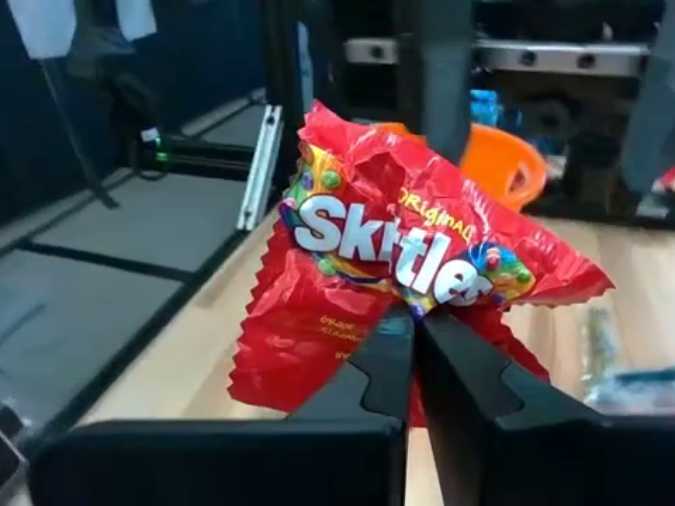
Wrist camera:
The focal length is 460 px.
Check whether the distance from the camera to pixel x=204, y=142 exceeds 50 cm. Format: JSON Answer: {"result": true}
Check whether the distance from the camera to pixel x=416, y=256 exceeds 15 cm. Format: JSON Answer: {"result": false}
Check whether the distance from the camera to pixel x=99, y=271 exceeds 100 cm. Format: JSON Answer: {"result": false}
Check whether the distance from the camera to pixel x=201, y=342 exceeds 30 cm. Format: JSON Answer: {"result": true}
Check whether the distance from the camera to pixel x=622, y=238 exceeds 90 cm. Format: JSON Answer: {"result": false}
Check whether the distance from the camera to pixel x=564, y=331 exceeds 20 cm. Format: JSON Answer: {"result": true}
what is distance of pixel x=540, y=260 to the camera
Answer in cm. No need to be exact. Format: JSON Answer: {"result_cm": 10}
